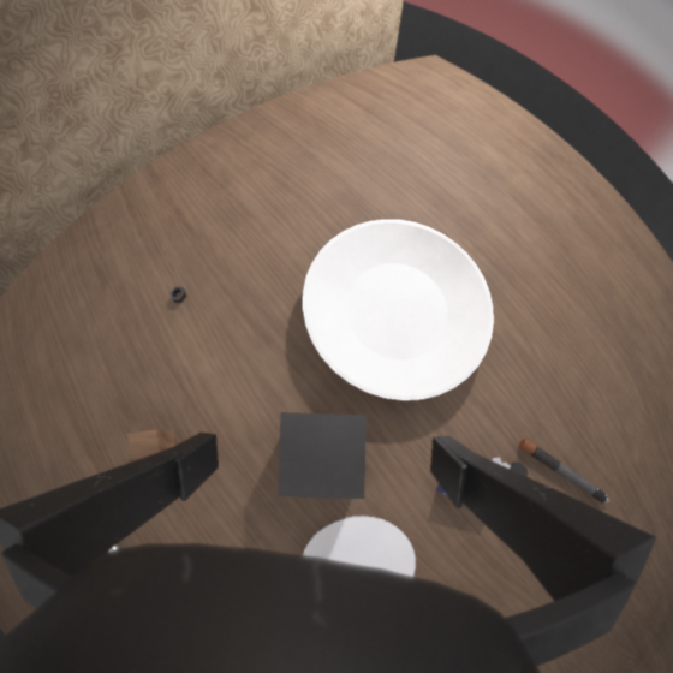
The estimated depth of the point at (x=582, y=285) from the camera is 28.1 centimetres.
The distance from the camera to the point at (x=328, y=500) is 21.7 centimetres.
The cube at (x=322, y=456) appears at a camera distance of 17.9 centimetres.
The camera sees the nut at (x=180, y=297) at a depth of 25.6 centimetres.
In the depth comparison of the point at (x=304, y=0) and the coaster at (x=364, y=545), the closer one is the coaster at (x=364, y=545).
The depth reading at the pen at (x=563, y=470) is 21.3 centimetres.
